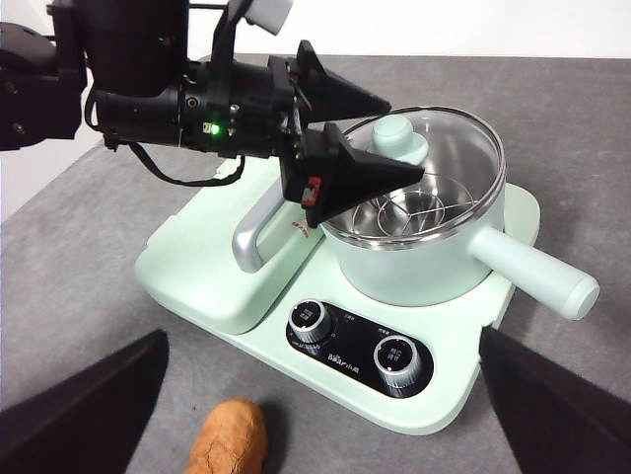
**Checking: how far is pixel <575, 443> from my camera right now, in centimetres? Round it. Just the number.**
8

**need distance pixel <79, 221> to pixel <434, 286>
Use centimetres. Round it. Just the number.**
62

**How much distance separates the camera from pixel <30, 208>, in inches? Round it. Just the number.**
32

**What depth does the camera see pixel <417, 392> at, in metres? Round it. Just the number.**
0.33

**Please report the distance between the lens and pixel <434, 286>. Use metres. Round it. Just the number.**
0.35

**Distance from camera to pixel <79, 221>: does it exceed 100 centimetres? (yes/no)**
no

